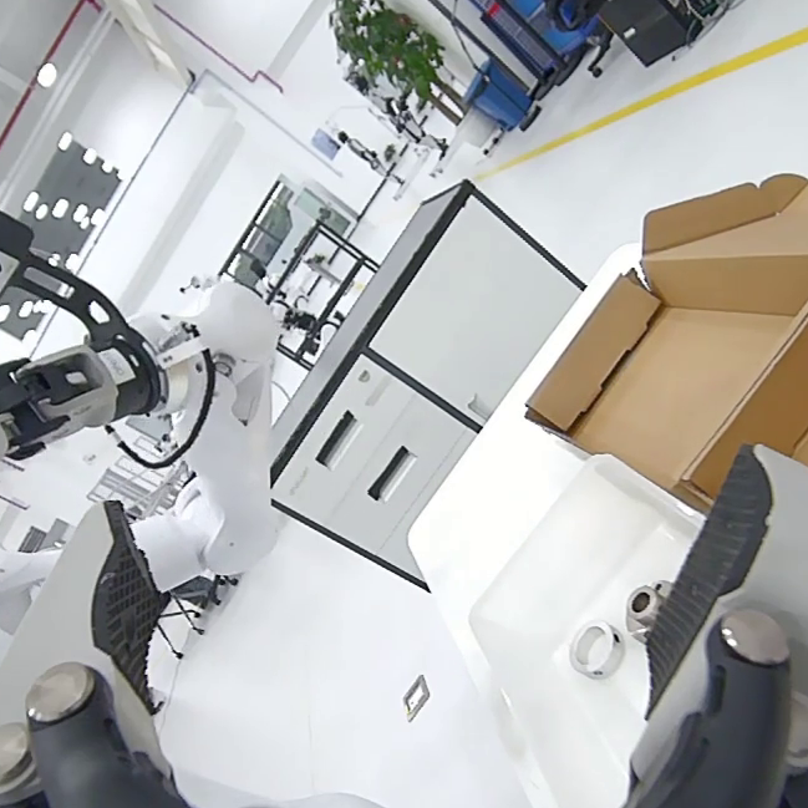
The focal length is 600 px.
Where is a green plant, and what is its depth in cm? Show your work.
Pixel: (384, 45)
Edges: (332, 15), (437, 77)
Span in the image = sqrt((437 - 332)**2 + (77 - 15)**2) = 122 px
Actual span ~ 98.8 cm
Depth = focal length * actual span / span in the image = 600 * 98.8 / 122 = 485.9 cm
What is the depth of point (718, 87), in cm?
271.4
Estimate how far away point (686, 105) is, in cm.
292.3
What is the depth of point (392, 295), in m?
1.119
